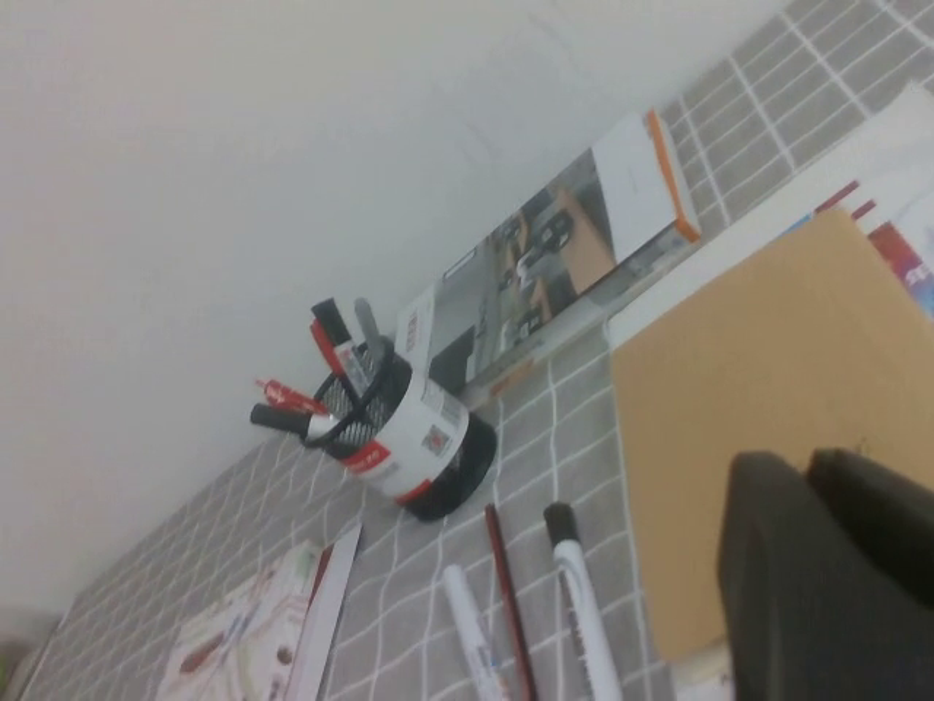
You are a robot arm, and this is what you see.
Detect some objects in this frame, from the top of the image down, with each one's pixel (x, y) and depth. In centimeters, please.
cardboard product box: [552, 270], 61.8 cm
brown cardboard sheet: [810, 342], 37.6 cm
black marker: [307, 427], 54.7 cm
black mesh pen holder: [410, 440], 53.8 cm
white marker: [568, 554], 42.4 cm
white marker: [460, 586], 48.4 cm
dark red pencil: [520, 646], 42.3 cm

